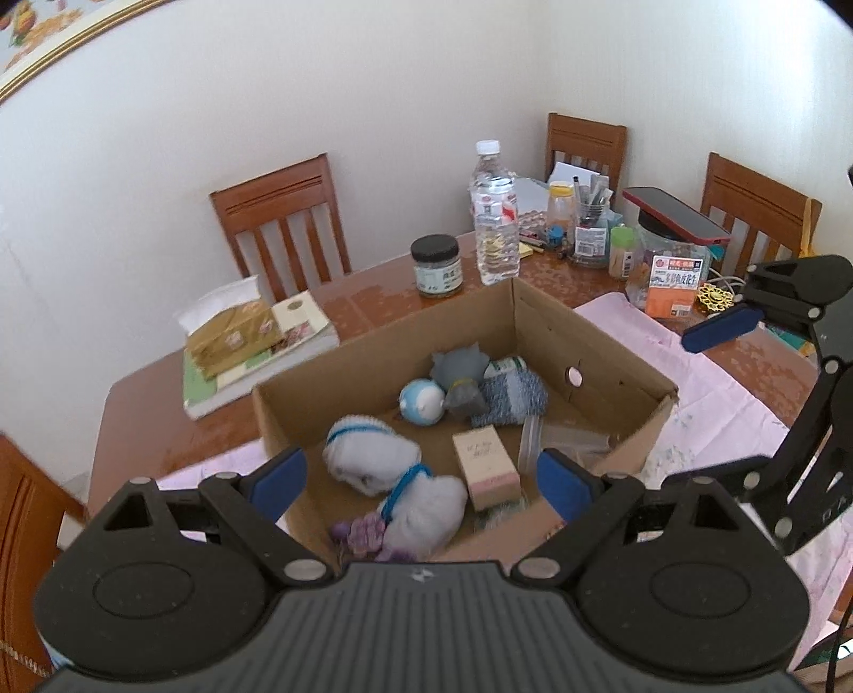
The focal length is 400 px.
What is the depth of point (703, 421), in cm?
34.3
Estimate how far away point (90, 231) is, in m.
0.874
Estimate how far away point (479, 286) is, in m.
0.607
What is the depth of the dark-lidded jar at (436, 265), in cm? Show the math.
Actual size ≈ 6.9 cm
Edges: (414, 269), (460, 261)
Apparent size = √((460 - 414)² + (269 - 261)²) = 47 px
Distance from the camera = focal length · actual size / apparent size = 400 · 6.9 / 47 = 58.7 cm
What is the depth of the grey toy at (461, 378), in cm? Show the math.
Actual size ≈ 6.8 cm
Edges: (455, 350), (471, 416)
Apparent size = √((471 - 455)² + (416 - 350)²) = 68 px
Distance from the camera = focal length · actual size / apparent size = 400 · 6.8 / 68 = 40.0 cm
